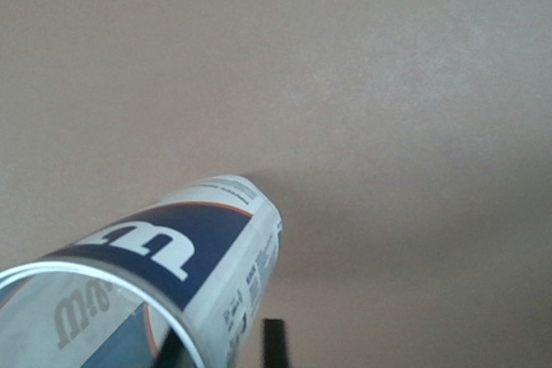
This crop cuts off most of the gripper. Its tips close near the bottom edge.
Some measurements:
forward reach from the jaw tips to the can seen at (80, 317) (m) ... 0.024
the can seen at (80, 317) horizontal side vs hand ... left
